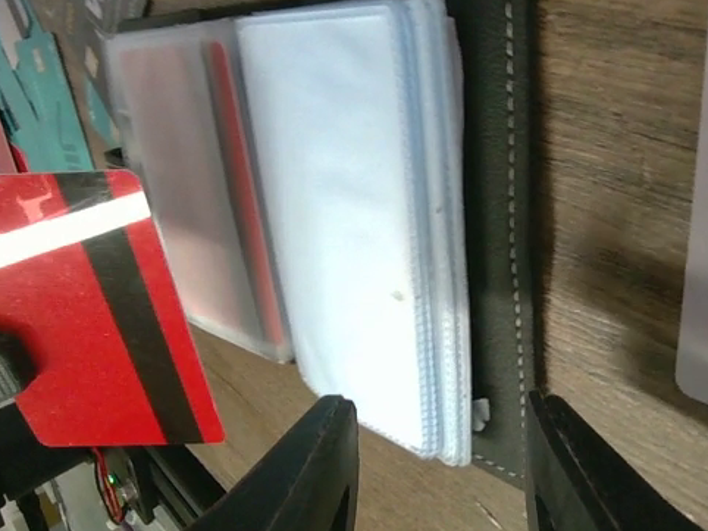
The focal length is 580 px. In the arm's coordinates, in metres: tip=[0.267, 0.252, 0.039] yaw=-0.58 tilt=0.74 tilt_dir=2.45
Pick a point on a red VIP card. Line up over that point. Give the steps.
Red VIP card: at (66, 272)
Where the gripper would land: (522, 366)
Offset right in the image ≈ -0.090 m
Offset up in the image ≈ 0.009 m
Image right, in the arm's axes = (cos(yaw), sin(yaw)) = (cos(-0.58), sin(-0.58)) = (0.836, -0.548)
Image up, in the arm's axes = (-sin(yaw), cos(yaw)) = (0.548, 0.836)
Move = offset right · image right + offset up · image up = -0.090 · (0.836, -0.548) + 0.009 · (0.548, 0.836) = (-0.070, 0.057) m
Target = tip + move = (0.267, 0.252) + (-0.070, 0.057) = (0.197, 0.309) m
Length of the move = √((-0.070)² + 0.057²) = 0.090 m
Lined up before the move (within 0.02 m)? 0.090 ≥ 0.02, so no
